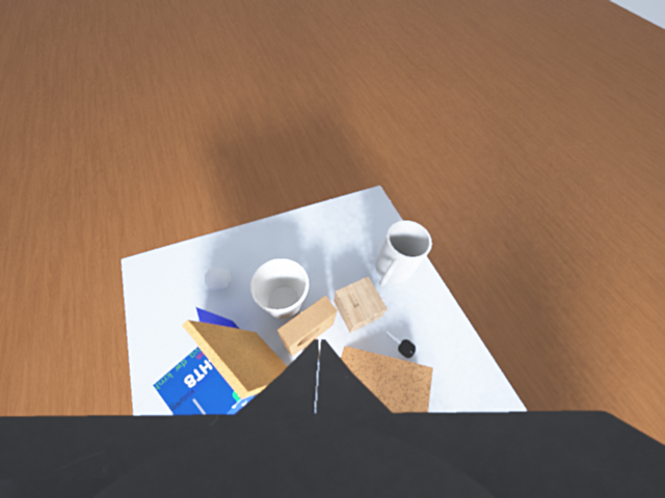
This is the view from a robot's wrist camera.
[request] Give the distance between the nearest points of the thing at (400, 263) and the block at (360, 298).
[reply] 1.2cm
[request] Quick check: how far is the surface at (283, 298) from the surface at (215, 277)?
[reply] 11.8cm
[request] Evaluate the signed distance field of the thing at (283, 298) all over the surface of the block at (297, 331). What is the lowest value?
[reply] 1.3cm
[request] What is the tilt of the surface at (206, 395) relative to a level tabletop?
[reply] 0 degrees
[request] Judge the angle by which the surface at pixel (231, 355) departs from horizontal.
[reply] 77 degrees
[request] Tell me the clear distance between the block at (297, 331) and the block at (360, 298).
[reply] 1.9cm
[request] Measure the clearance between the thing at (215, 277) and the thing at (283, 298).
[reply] 6.4cm
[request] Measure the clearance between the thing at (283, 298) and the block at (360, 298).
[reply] 4.9cm
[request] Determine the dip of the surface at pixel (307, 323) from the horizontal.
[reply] 0 degrees
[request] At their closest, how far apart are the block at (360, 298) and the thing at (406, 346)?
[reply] 2.5cm
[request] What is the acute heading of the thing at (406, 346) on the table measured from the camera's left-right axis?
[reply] 40 degrees
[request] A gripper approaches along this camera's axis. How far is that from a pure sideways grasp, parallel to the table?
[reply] 60 degrees
